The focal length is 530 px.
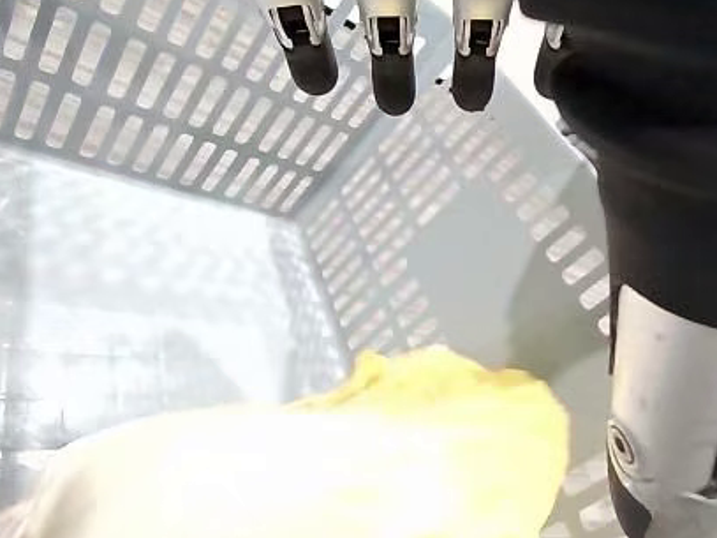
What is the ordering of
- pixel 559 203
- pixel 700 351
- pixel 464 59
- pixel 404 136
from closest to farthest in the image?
1. pixel 700 351
2. pixel 464 59
3. pixel 559 203
4. pixel 404 136

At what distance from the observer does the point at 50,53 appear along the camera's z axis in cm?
28.6

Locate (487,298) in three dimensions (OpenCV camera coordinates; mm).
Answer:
(65, 15, 261)

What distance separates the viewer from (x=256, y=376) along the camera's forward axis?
0.309 metres

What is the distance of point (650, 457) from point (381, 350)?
23.5 centimetres

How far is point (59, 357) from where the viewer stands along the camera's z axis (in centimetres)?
27.2

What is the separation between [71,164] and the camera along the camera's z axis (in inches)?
13.11

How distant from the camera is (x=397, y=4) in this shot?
143mm

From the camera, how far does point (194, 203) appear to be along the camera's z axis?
0.364m

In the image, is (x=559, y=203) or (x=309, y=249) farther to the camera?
(x=309, y=249)

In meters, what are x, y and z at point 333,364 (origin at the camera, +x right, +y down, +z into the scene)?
(-0.013, 0.057, 0.334)

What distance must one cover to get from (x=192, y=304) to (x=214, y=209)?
0.079 m

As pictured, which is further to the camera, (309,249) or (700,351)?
(309,249)

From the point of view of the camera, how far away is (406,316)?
1.006ft

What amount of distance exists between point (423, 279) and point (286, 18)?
0.182 m

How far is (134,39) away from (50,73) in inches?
1.80

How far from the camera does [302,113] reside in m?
0.336

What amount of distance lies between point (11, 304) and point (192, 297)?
7.9cm

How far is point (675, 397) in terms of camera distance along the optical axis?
0.075 meters

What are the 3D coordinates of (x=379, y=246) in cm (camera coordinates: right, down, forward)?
(1.4, -1.4, 33.3)

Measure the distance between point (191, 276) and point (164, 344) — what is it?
4.6 cm

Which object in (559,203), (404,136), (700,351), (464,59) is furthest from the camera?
(404,136)

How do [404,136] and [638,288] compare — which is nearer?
[638,288]
